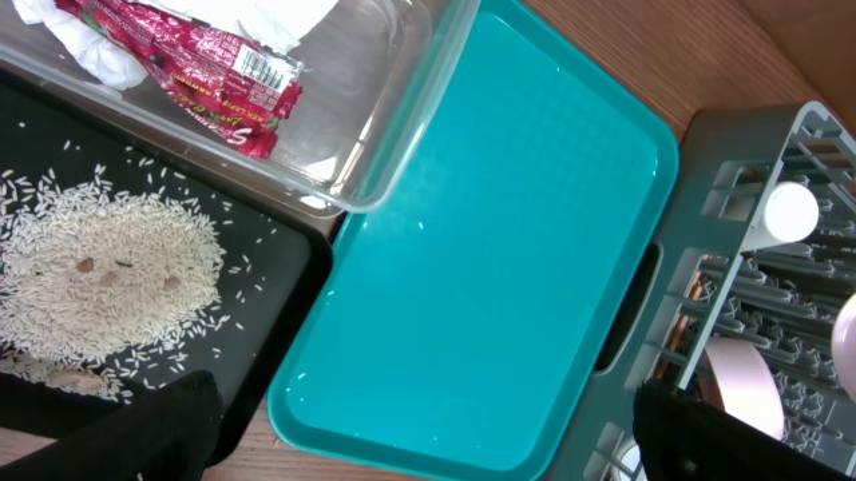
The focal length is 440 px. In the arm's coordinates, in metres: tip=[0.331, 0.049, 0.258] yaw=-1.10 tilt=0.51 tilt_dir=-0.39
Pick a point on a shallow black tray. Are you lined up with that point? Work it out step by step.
Shallow black tray: at (43, 412)
Where the gripper would land: (295, 242)
Error right in the picture: about -0.164 m
Error up in the picture: about -0.107 m
Picture right, in the arm's axes = (cos(yaw), sin(yaw)) = (cos(-1.10), sin(-1.10)) = (0.454, -0.891)
Picture up, in the arm's axes = (-sin(yaw), cos(yaw)) = (0.891, 0.454)
Move = error right * picture right + error up * picture up = -0.164 * (0.454, -0.891) + (-0.107) * (0.891, 0.454) = (-0.170, 0.098) m
Goal = tip + move = (0.331, 0.049) + (-0.170, 0.098) = (0.161, 0.147) m
Length of the move = sqrt((-0.170)^2 + 0.098^2) = 0.196 m
Lined up (within 0.02 m)? 0.196 >= 0.02, so no
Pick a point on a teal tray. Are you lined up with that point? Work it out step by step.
Teal tray: at (425, 388)
Where the gripper would land: (295, 242)
Error right in the picture: about 0.112 m
Error up in the picture: about -0.140 m
Picture right, in the arm's axes = (cos(yaw), sin(yaw)) = (cos(-1.10), sin(-1.10)) = (0.454, -0.891)
Picture up, in the arm's axes = (-sin(yaw), cos(yaw)) = (0.891, 0.454)
Move = error right * picture right + error up * picture up = 0.112 * (0.454, -0.891) + (-0.140) * (0.891, 0.454) = (-0.074, -0.163) m
Goal = tip + move = (0.331, 0.049) + (-0.074, -0.163) = (0.257, -0.114) m
Length of the move = sqrt((-0.074)^2 + (-0.163)^2) = 0.179 m
Lined up (within 0.02 m)? 0.179 >= 0.02, so no
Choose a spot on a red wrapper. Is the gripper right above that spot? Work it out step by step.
Red wrapper: at (233, 86)
Where the gripper would land: (295, 242)
Error right in the picture: about -0.039 m
Error up in the picture: about 0.106 m
Picture right, in the arm's axes = (cos(yaw), sin(yaw)) = (cos(-1.10), sin(-1.10)) = (0.454, -0.891)
Picture up, in the arm's axes = (-sin(yaw), cos(yaw)) = (0.891, 0.454)
Move = error right * picture right + error up * picture up = -0.039 * (0.454, -0.891) + 0.106 * (0.891, 0.454) = (0.077, 0.083) m
Goal = tip + move = (0.331, 0.049) + (0.077, 0.083) = (0.408, 0.132) m
Length of the move = sqrt(0.077^2 + 0.083^2) = 0.113 m
Lined up (within 0.02 m)? 0.113 >= 0.02, so no
